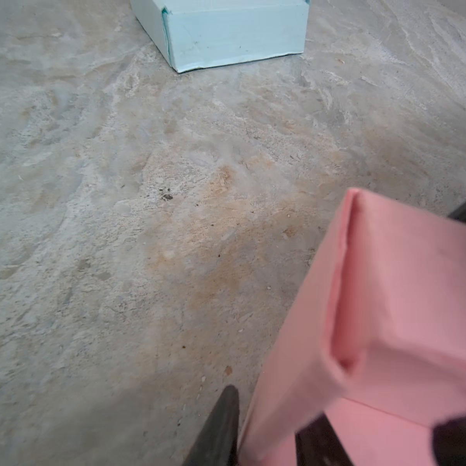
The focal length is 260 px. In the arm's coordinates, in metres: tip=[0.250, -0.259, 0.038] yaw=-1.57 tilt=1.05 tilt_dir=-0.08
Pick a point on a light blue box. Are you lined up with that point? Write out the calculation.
Light blue box: at (202, 33)
Going straight down, the gripper lands at: (253, 406)
Error right in the picture: about -0.053 m
Error up in the picture: about 0.267 m
Picture right, in the arm's axes = (cos(yaw), sin(yaw)) = (cos(-1.57), sin(-1.57)) = (0.001, -1.000)
Picture up, in the arm's axes = (-sin(yaw), cos(yaw)) = (1.000, 0.001)
Move = error right * picture right + error up * picture up = -0.053 * (0.001, -1.000) + 0.267 * (1.000, 0.001) = (0.267, 0.053) m
New position = tip + move = (0.250, -0.259) + (0.267, 0.053) = (0.517, -0.206) m
Length of the move = sqrt(0.267^2 + 0.053^2) = 0.272 m
Lined up (within 0.02 m)? 0.272 >= 0.02, so no
